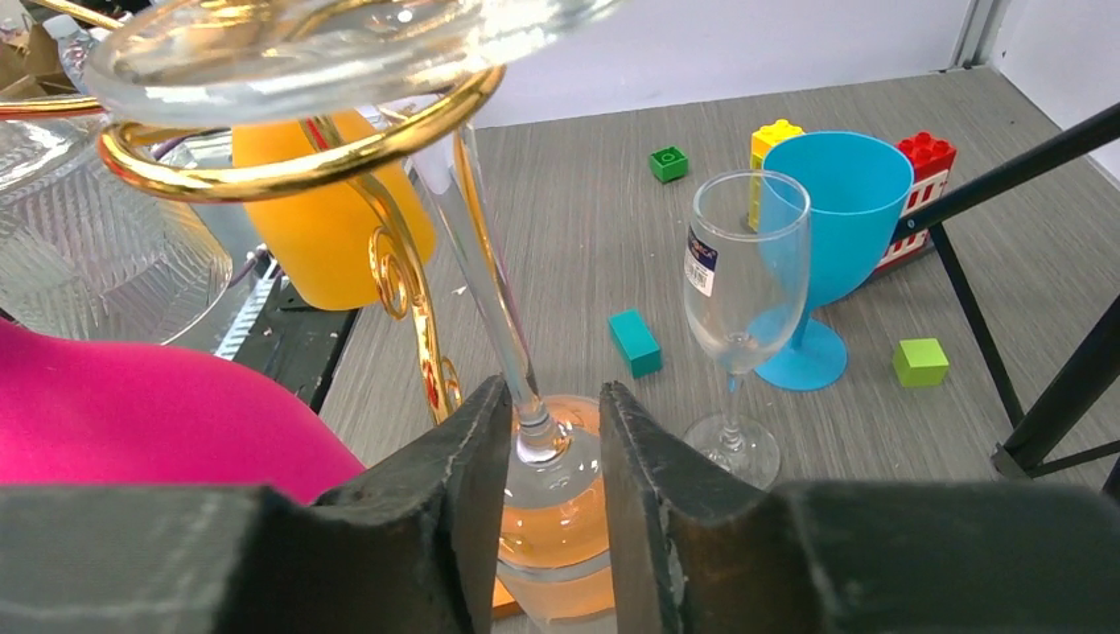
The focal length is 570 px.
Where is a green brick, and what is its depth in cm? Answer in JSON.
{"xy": [635, 342], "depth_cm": 45.1}
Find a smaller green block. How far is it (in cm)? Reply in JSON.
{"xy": [919, 355], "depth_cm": 39.8}
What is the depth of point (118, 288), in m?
0.20
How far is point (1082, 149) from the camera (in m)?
0.24
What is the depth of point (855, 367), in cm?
42.8
